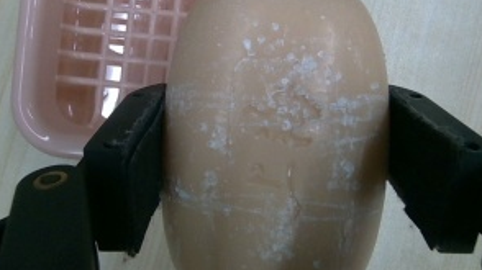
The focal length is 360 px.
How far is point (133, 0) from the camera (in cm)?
14.1
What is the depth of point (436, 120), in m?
0.075
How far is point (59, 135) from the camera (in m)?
0.122
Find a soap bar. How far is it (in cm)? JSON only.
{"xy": [277, 87], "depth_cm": 7.3}
